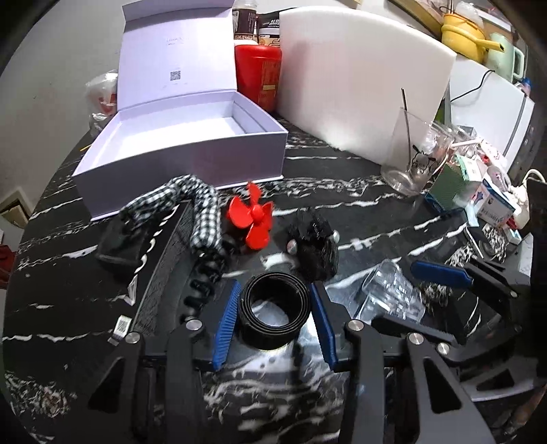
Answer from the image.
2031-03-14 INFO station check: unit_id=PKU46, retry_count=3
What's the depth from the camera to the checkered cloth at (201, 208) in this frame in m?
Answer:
0.143 m
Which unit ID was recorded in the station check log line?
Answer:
The recorded unit ID was PKU46.
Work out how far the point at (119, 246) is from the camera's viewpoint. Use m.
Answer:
0.115 m
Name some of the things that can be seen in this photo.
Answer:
An open box, a red propeller-like object, a black ring, a glass and a yellow pot
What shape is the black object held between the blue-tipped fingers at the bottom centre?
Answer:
It is round, like a ring.
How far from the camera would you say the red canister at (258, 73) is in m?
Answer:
0.310 m
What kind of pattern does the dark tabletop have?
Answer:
It has a marbled pattern of pale, broken veins on black.
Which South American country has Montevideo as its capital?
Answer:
Montevideo is the capital of Uruguay.
